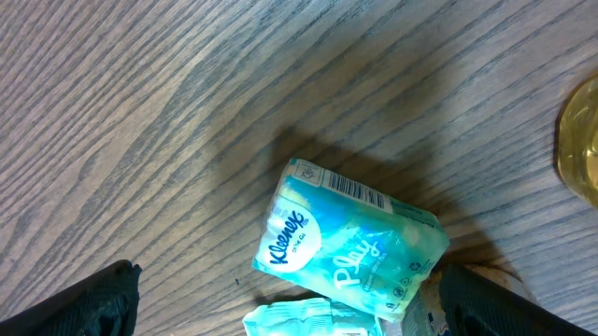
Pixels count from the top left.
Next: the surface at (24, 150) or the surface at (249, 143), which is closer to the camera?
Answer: The surface at (249, 143)
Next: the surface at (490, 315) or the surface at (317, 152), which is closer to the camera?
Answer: The surface at (490, 315)
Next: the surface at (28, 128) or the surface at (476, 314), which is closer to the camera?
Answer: The surface at (476, 314)
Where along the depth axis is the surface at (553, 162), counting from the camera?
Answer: Roughly 12.9 centimetres
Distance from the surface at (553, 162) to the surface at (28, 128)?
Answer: Roughly 26.0 centimetres
